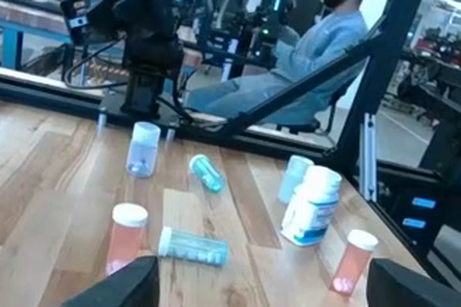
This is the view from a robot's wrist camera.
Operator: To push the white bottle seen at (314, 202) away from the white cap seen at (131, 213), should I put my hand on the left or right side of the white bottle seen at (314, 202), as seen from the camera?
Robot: left
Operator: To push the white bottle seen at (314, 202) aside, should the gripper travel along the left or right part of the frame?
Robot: right
